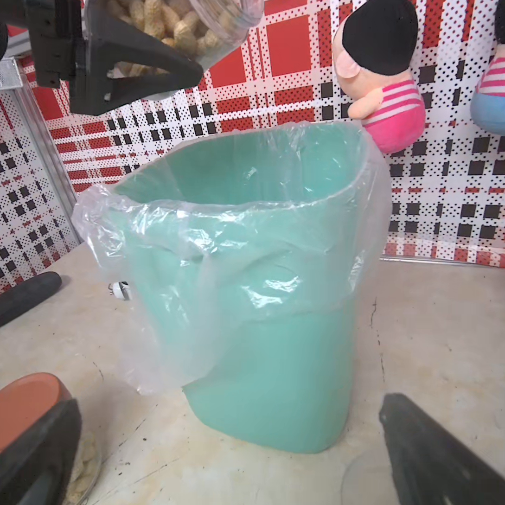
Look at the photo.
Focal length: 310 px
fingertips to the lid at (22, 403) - 0.286 metres
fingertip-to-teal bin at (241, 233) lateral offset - right 0.007 metres
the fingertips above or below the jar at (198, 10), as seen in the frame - below
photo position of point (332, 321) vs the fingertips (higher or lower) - higher
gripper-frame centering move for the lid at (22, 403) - left 0.193 metres, down 0.162 metres
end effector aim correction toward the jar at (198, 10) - left 0.020 metres, up 0.124 metres
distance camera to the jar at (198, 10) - 0.192 metres
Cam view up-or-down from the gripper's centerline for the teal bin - up
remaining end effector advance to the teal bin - 0.099 metres
